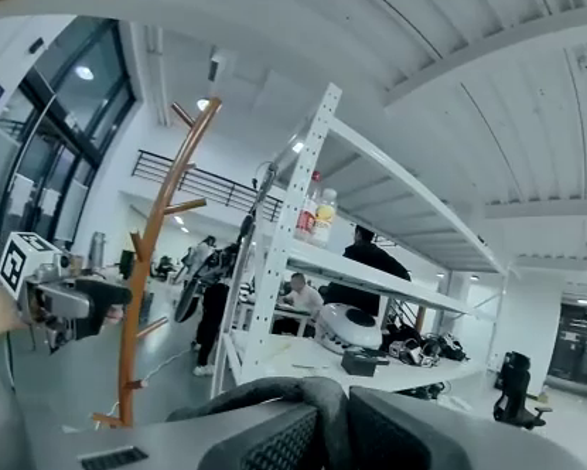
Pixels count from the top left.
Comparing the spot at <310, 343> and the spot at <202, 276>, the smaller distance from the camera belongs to the spot at <310, 343>.
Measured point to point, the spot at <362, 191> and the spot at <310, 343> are 86.4 cm apart.
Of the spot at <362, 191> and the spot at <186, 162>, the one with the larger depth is the spot at <362, 191>.
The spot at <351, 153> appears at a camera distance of 79.3 cm.
